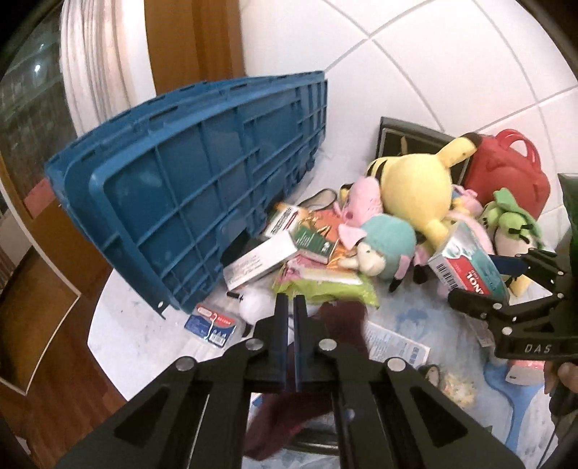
depth reading for the green packet seen at (325, 289) - 30 cm.
distance to the floss pack seen at (211, 325) minus distance to the blue plastic crate seen at (188, 188) - 10 cm.
the point at (313, 327) vs the dark framed box seen at (397, 137) farther - The dark framed box seen at (397, 137).
the blue plastic crate seen at (188, 188) to the floss pack seen at (211, 325) dist - 20 cm.
depth of the point at (154, 274) - 19 cm.
the point at (322, 231) distance from the dark framed box seen at (397, 137) - 36 cm.
camera depth of the point at (203, 222) - 24 cm.
distance between the point at (313, 327) and the point at (203, 222) - 19 cm.
